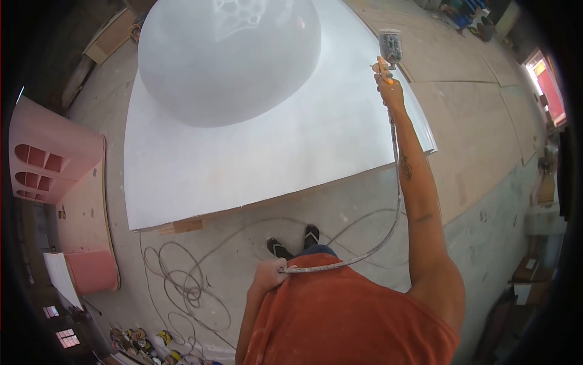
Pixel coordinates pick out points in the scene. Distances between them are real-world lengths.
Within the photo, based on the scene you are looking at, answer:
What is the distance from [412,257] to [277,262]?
0.354m

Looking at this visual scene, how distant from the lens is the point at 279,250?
136.8 cm

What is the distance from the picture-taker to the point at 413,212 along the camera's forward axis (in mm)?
318

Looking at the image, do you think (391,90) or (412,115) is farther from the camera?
(412,115)

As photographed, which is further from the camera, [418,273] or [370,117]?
[370,117]

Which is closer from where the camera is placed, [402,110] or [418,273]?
[418,273]

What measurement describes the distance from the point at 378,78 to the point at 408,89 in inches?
17.59

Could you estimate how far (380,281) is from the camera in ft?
4.153

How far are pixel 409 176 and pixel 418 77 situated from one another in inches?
77.98

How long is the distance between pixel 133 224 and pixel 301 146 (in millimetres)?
899

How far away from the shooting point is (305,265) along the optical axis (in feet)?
1.788

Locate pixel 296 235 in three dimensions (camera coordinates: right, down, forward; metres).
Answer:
(0.059, 0.464, 1.374)

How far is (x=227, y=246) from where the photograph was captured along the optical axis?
1.441 m

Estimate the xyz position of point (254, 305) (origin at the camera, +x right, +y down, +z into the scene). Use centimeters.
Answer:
(-9.4, 35.7, 41.2)

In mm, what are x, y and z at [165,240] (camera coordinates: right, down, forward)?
(-1228, 659, 1475)

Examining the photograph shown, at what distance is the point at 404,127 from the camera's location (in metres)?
0.387

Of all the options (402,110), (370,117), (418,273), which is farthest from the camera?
(370,117)

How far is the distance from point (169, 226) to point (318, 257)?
0.697m

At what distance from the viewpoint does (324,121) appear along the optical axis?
664 mm

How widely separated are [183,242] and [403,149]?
5.815 ft

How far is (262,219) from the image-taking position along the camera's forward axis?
1418mm

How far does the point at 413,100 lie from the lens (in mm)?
705

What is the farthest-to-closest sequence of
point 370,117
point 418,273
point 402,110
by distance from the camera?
point 370,117 → point 402,110 → point 418,273
